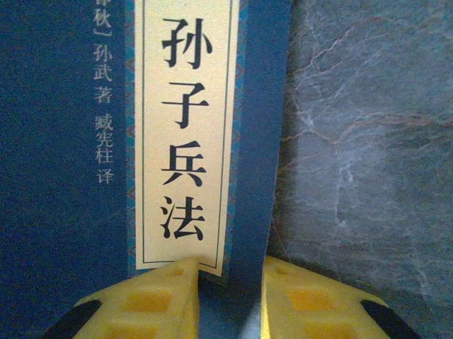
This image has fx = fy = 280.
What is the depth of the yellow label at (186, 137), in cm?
8.5
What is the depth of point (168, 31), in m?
0.077
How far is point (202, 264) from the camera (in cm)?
9.0
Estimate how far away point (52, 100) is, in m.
0.085
